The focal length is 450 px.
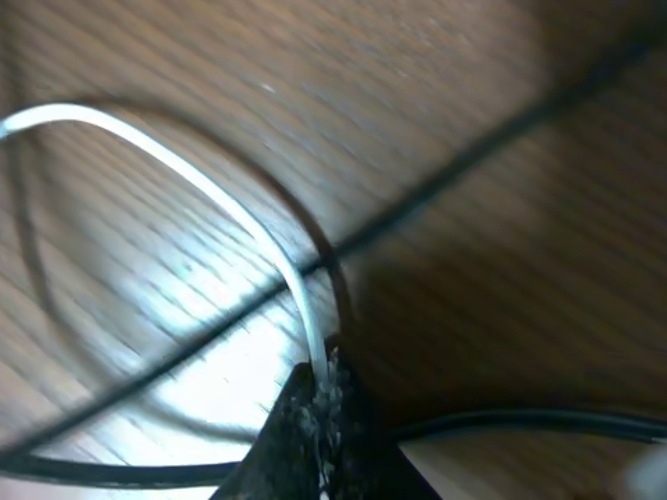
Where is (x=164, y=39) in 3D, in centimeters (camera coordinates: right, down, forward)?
(-3.6, -4.5, 9.4)

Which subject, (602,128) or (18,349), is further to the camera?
(18,349)

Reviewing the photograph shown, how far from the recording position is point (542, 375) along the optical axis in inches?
3.58

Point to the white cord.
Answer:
[147, 142]

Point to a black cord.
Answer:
[488, 142]

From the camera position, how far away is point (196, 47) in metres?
0.093

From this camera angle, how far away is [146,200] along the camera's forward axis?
0.099 meters

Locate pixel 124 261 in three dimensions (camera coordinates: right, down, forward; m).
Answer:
(-0.048, 0.003, 0.101)

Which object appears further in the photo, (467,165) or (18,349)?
(18,349)

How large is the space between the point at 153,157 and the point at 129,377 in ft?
0.170

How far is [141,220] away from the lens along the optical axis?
9.9 cm

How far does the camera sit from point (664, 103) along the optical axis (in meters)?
0.082

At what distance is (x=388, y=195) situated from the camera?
0.091m

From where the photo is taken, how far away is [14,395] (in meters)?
0.110

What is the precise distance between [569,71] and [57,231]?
0.113 m

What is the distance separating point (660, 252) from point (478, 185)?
0.035 meters

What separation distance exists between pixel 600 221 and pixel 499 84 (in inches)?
1.26

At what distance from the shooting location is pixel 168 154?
0.097 meters
